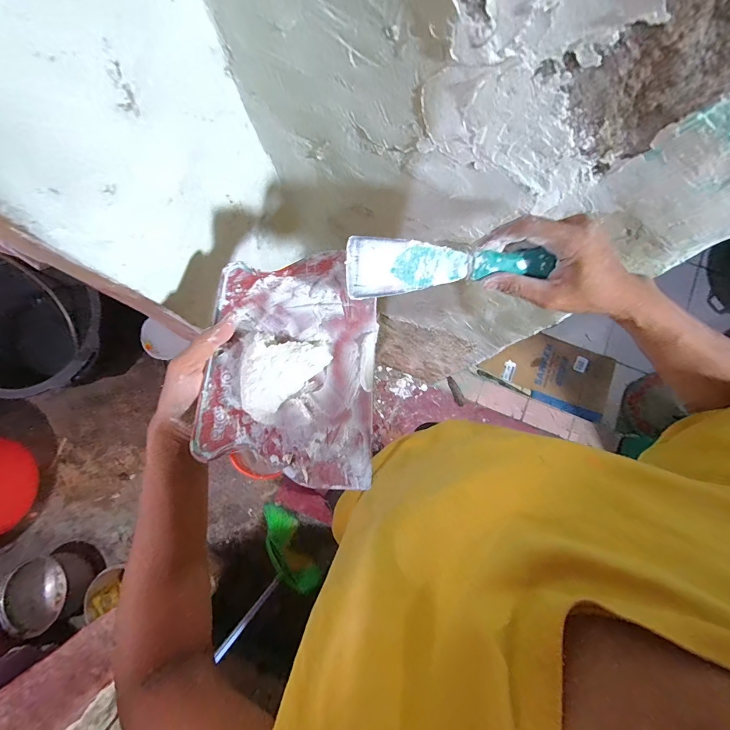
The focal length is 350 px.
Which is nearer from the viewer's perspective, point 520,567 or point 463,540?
point 520,567

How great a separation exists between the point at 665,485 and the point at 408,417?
47.16 inches

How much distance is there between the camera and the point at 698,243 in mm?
312

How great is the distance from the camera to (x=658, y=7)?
18.2 centimetres

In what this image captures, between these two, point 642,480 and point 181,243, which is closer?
point 642,480

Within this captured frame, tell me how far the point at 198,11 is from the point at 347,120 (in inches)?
5.31

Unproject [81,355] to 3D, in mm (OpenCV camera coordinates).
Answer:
(-1093, -37, 1334)

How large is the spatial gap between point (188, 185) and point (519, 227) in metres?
0.294

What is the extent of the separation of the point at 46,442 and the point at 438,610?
1725 mm

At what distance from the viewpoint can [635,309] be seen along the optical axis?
29.8cm

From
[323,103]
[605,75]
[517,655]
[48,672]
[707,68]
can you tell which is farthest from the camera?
[48,672]

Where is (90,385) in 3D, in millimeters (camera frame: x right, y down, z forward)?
(-1156, 87, 1456)

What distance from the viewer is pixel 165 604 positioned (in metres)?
0.278

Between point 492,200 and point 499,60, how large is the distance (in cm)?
13.1

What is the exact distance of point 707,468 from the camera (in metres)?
0.291

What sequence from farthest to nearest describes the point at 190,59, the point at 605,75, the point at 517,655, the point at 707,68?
the point at 190,59 → the point at 605,75 → the point at 707,68 → the point at 517,655

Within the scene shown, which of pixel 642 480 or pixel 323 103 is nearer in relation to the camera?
pixel 642 480

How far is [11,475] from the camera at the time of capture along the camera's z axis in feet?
4.072

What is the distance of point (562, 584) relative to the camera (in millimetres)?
191

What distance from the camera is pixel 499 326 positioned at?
65.4 centimetres

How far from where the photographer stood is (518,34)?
0.217 meters

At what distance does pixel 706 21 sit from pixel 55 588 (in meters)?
1.935

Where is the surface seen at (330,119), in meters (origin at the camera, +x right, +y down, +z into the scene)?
(-0.034, -0.239, 0.336)
